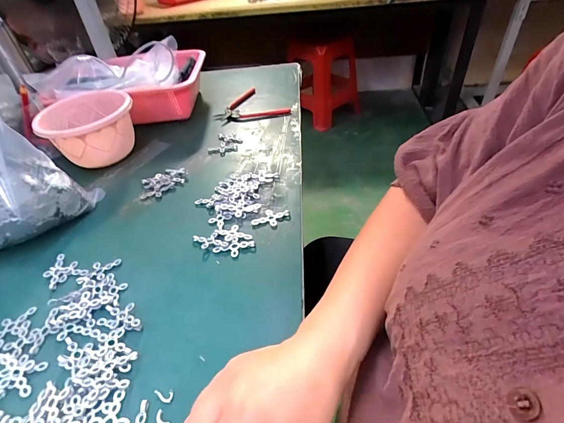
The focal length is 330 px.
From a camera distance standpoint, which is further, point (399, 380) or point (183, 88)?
point (183, 88)

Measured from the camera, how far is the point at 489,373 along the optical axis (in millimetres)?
157

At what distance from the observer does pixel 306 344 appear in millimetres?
242

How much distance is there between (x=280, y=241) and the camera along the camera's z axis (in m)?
0.40

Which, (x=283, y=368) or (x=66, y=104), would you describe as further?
(x=66, y=104)

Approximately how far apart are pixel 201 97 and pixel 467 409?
70.2 centimetres

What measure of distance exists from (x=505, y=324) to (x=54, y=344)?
0.37 meters

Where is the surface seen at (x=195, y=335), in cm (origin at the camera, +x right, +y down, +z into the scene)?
(-8.2, 11.8, 31.6)

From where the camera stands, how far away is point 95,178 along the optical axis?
1.813 feet

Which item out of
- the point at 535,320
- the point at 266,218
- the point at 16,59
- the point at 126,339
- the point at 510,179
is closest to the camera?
the point at 535,320

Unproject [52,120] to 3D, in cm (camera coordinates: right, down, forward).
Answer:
(-36.3, -14.4, 52.6)

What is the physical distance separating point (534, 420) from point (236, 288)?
265 millimetres

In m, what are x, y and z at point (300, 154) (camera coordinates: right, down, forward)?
(0.030, -0.093, 0.541)

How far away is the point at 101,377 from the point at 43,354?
0.249 ft

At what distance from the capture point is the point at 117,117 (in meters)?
0.52

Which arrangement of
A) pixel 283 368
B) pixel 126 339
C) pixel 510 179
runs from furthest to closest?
pixel 126 339 → pixel 283 368 → pixel 510 179

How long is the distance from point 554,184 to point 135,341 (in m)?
0.34

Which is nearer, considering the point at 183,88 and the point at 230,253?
the point at 230,253

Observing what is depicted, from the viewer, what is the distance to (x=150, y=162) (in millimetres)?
556

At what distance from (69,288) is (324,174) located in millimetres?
1461

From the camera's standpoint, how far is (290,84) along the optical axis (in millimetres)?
752

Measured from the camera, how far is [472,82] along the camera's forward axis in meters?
2.08

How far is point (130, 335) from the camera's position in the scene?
12.64 inches
